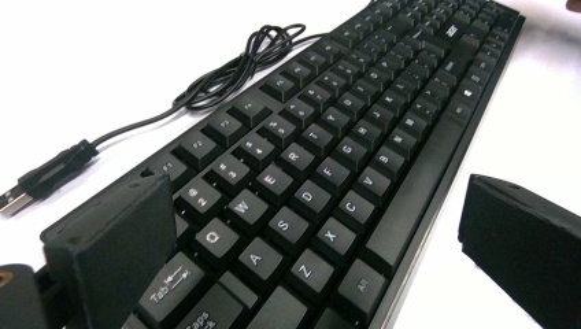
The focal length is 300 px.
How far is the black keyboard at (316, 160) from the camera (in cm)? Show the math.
Real size ≈ 13.7 cm
Opposite edges: (261, 80), (403, 288)
Size in the image = √((403 − 261)² + (288 − 80)²) = 252 px
Depth = focal length × real size ÷ size in the image = 300 × 13.7 ÷ 252 = 16.3 cm
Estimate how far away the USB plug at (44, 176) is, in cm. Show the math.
Real size ≈ 1.2 cm
Opposite edges: (39, 167), (53, 189)
Size in the image = √((53 − 39)² + (189 − 167)²) = 26 px
Depth = focal length × real size ÷ size in the image = 300 × 1.2 ÷ 26 = 13.8 cm
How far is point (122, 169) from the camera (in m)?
0.159
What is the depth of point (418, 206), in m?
0.148
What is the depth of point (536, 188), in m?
0.188
